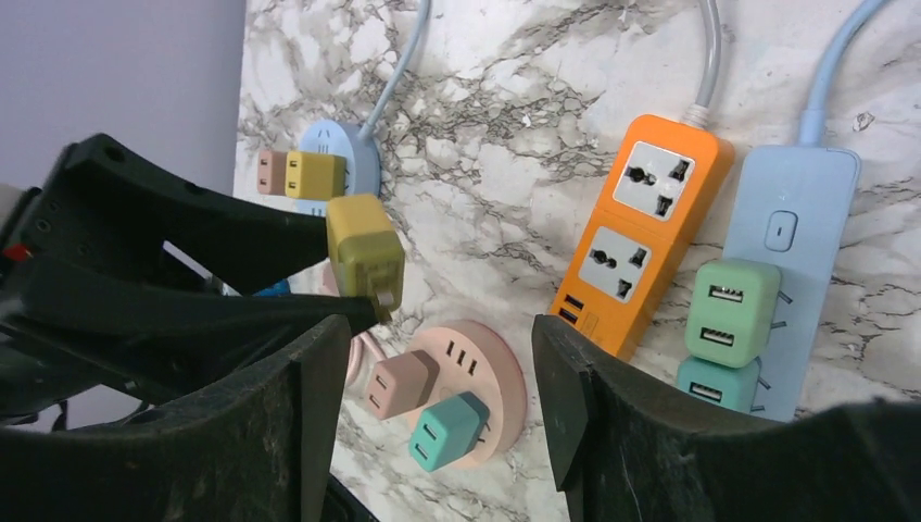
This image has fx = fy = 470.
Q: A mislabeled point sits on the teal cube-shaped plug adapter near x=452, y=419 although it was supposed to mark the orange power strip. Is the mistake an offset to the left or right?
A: Left.
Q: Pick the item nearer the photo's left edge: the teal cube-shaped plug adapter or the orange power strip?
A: The teal cube-shaped plug adapter.
